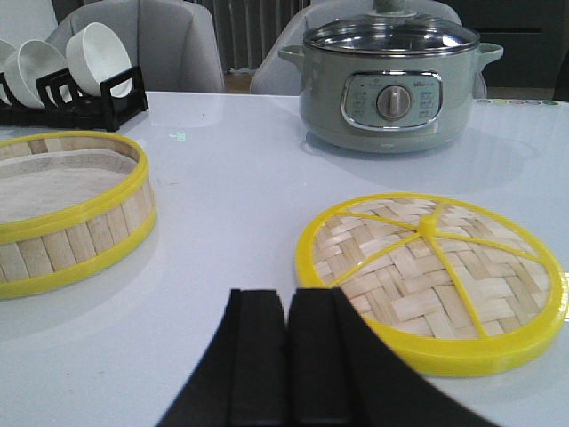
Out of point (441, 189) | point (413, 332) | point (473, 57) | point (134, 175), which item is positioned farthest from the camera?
point (473, 57)

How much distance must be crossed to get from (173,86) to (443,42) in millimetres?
632

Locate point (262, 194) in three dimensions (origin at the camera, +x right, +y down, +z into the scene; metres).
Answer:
(-0.022, -0.011, 0.516)

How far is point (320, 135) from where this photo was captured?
608 millimetres

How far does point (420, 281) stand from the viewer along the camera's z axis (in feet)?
1.069

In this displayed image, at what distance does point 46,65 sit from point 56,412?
65.0 cm

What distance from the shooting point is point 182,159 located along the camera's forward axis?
60.8 centimetres

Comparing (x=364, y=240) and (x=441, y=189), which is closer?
(x=364, y=240)

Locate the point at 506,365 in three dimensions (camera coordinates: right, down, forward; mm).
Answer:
(147, 105, 288)

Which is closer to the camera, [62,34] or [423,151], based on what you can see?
[423,151]

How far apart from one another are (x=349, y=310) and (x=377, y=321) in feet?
0.722

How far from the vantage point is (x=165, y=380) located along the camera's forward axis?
295 millimetres

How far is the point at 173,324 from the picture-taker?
0.339 m

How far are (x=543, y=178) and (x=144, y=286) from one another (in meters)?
0.475

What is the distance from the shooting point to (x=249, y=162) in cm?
59.7

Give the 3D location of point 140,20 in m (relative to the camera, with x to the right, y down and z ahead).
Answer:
(-0.327, -0.424, 1.028)

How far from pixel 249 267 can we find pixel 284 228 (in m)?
0.071

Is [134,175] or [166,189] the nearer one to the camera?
[134,175]

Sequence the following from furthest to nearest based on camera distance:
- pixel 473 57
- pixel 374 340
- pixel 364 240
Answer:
1. pixel 473 57
2. pixel 364 240
3. pixel 374 340

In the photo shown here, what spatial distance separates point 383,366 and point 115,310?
320mm

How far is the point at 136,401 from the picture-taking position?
0.282m

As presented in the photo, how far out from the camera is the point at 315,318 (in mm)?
101

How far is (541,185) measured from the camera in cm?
52.0
